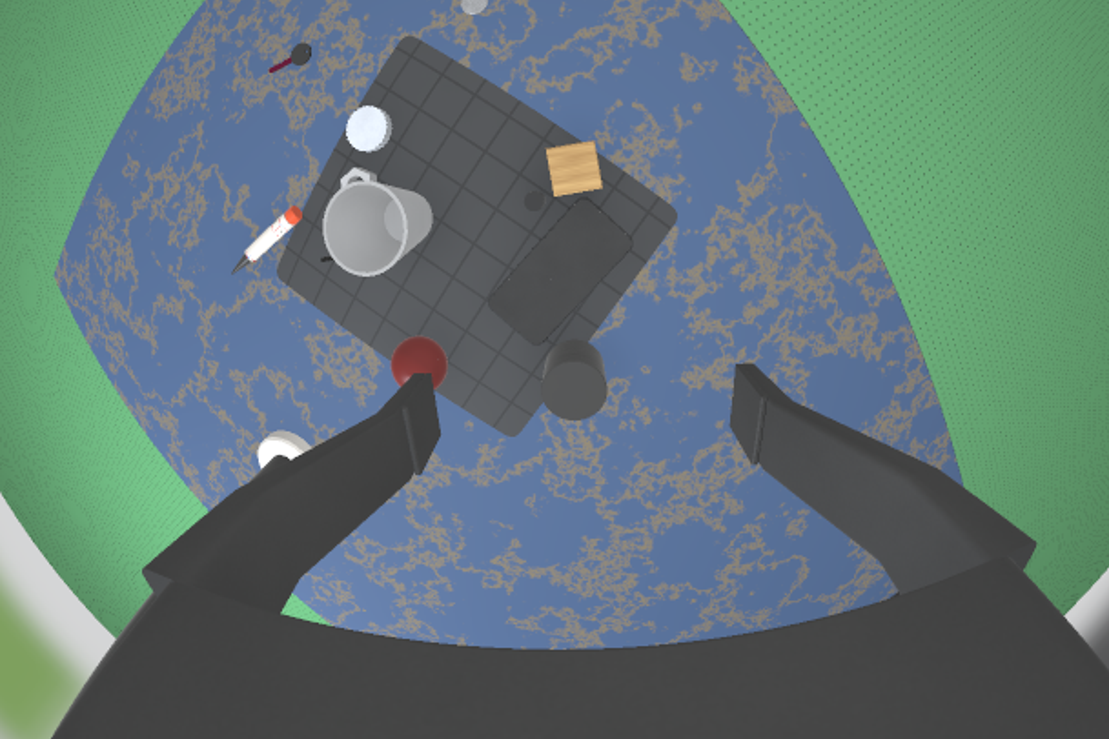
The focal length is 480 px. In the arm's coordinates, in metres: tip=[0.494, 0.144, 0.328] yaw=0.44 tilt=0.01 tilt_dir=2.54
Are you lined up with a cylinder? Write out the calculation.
Cylinder: at (574, 381)
Where the gripper would land: (581, 253)
Error right in the image ≈ -0.010 m
Error up in the image ≈ -0.105 m
Image right, in the arm's axes = (cos(yaw), sin(yaw)) = (cos(0.44), sin(0.44)) = (0.905, 0.426)
Image up, in the arm's axes = (-sin(yaw), cos(yaw)) = (-0.426, 0.905)
Move = error right * image right + error up * image up = -0.010 * (0.905, 0.426) + (-0.105) * (-0.426, 0.905) = (0.036, -0.099) m
Goal = tip + move = (0.494, 0.144) + (0.036, -0.099) = (0.530, 0.045) m
Length of the move = sqrt(0.036^2 + (-0.099)^2) = 0.105 m
Lined up (within 0.02 m)? 0.105 >= 0.02, so no
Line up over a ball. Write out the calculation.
Ball: at (419, 361)
Where the gripper would land: (581, 253)
Error right in the image ≈ -0.151 m
Error up in the image ≈ -0.087 m
Image right, in the arm's axes = (cos(yaw), sin(yaw)) = (cos(0.44), sin(0.44)) = (0.905, 0.426)
Image up, in the arm's axes = (-sin(yaw), cos(yaw)) = (-0.426, 0.905)
Move = error right * image right + error up * image up = -0.151 * (0.905, 0.426) + (-0.087) * (-0.426, 0.905) = (-0.100, -0.143) m
Goal = tip + move = (0.494, 0.144) + (-0.100, -0.143) = (0.394, 0.001) m
Length of the move = sqrt((-0.100)^2 + (-0.143)^2) = 0.174 m
Lined up before moving (within 0.02 m)? 0.174 >= 0.02, so no
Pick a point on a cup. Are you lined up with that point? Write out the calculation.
Cup: at (374, 226)
Where the gripper would land: (581, 253)
Error right in the image ≈ -0.194 m
Error up in the image ≈ 0.036 m
Image right, in the arm's axes = (cos(yaw), sin(yaw)) = (cos(0.44), sin(0.44)) = (0.905, 0.426)
Image up, in the arm's axes = (-sin(yaw), cos(yaw)) = (-0.426, 0.905)
Move = error right * image right + error up * image up = -0.194 * (0.905, 0.426) + 0.036 * (-0.426, 0.905) = (-0.191, -0.050) m
Goal = tip + move = (0.494, 0.144) + (-0.191, -0.050) = (0.303, 0.094) m
Length of the move = sqrt((-0.191)^2 + (-0.050)^2) = 0.197 m
Lined up (within 0.02 m)? 0.197 >= 0.02, so no
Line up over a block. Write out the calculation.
Block: at (574, 168)
Where the gripper would land: (581, 253)
Error right in the image ≈ -0.005 m
Error up in the image ≈ 0.077 m
Image right, in the arm's axes = (cos(yaw), sin(yaw)) = (cos(0.44), sin(0.44)) = (0.905, 0.426)
Image up, in the arm's axes = (-sin(yaw), cos(yaw)) = (-0.426, 0.905)
Move = error right * image right + error up * image up = -0.005 * (0.905, 0.426) + 0.077 * (-0.426, 0.905) = (-0.037, 0.068) m
Goal = tip + move = (0.494, 0.144) + (-0.037, 0.068) = (0.457, 0.212) m
Length of the move = sqrt((-0.037)^2 + 0.068^2) = 0.077 m
Lined up before moving (within 0.02 m)? 0.077 >= 0.02, so no
